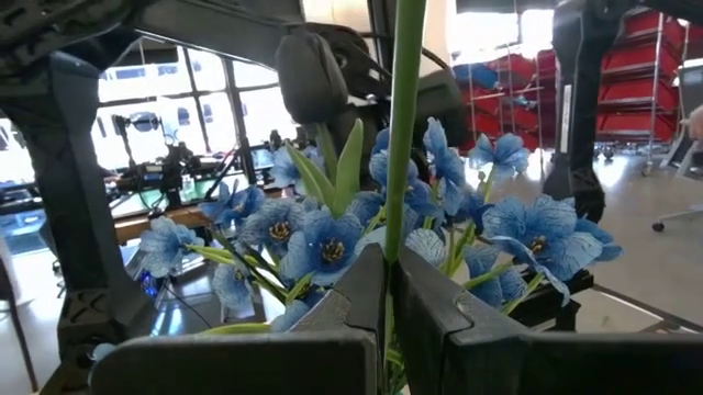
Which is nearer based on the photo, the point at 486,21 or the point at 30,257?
the point at 30,257

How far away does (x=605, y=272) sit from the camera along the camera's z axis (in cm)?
200.2

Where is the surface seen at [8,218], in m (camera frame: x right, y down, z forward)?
(-2.776, 0.144, 2.822)

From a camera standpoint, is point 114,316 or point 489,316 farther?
point 114,316

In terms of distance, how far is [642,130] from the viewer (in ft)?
11.296

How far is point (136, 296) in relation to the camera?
366mm

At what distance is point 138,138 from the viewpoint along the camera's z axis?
2.712 m

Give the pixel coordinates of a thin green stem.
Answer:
[397, 237]

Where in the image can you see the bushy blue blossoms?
[328,241]

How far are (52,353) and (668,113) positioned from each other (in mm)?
5122

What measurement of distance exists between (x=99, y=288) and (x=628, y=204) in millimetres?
3508

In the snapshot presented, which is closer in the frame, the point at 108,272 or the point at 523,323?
the point at 108,272

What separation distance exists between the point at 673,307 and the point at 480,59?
121.66 inches

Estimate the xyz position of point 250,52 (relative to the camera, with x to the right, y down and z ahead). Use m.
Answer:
(-0.092, -0.131, 0.313)

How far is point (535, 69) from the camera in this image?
3669mm

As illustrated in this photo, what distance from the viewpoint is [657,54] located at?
3.278 meters

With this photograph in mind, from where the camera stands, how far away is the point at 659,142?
3384mm

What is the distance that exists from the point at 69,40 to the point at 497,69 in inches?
166.65

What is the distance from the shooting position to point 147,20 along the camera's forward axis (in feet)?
0.975
